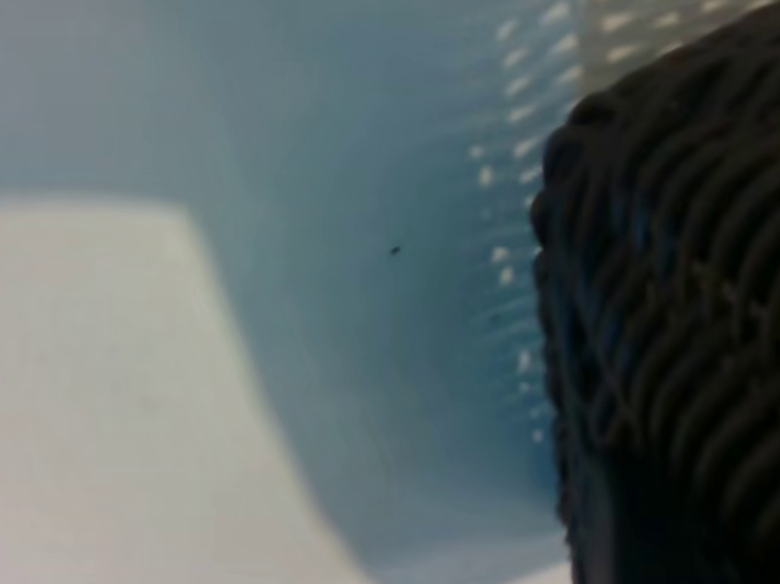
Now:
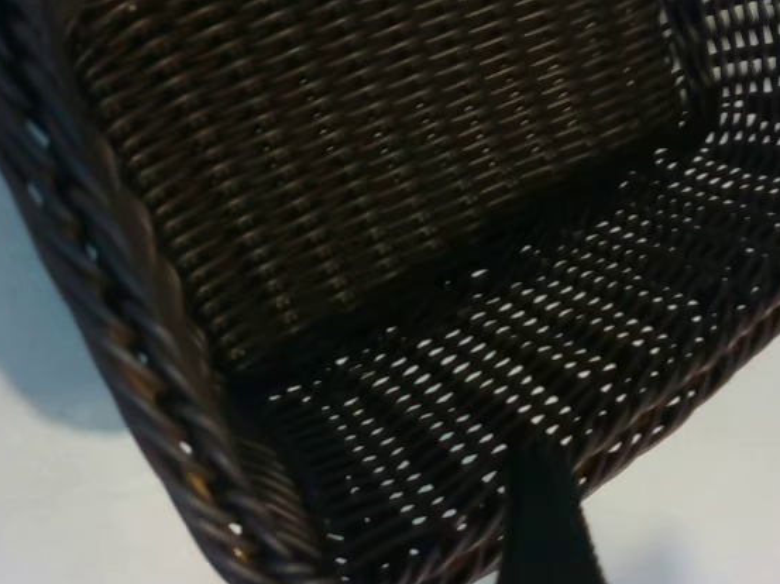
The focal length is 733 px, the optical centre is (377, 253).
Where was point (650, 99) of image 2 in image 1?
out of view
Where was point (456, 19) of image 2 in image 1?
out of view
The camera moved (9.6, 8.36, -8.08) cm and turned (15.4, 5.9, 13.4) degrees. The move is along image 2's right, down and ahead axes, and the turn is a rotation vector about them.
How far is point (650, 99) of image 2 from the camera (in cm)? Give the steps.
In image 1: out of view, so can't triangulate
Depth by eye ≈ 37.6 cm
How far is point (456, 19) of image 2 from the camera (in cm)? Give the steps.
In image 1: out of view, so can't triangulate
Depth by eye ≈ 31.6 cm
